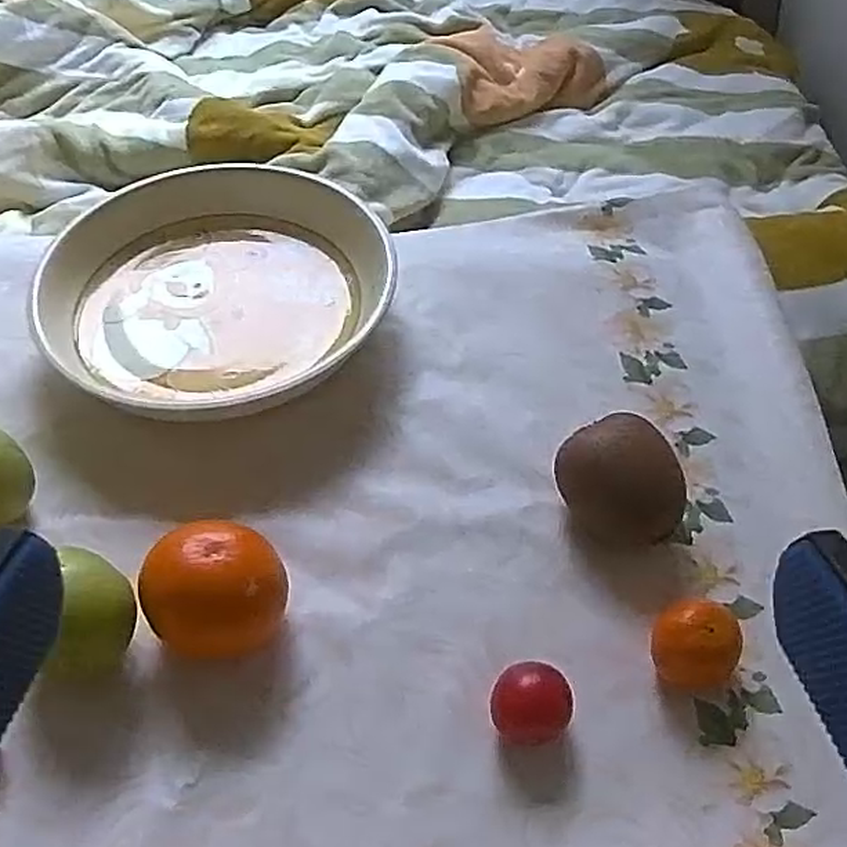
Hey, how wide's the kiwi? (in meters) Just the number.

0.052

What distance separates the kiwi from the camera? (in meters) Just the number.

0.347

